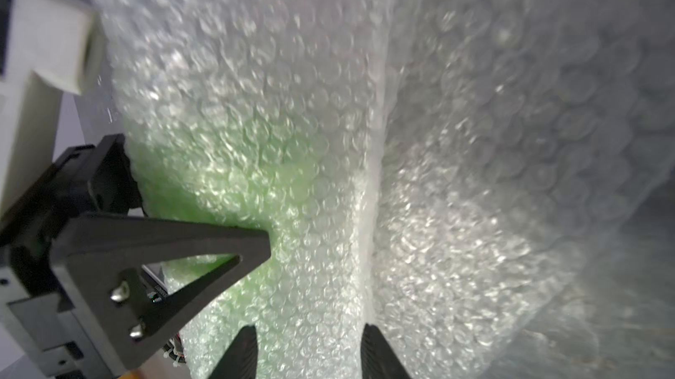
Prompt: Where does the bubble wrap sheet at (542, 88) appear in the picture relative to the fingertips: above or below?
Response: above

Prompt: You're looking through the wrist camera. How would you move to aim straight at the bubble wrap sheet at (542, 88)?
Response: 0.085 meters to the right, then 0.071 meters up

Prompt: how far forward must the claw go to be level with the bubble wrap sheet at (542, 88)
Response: 0.045 meters

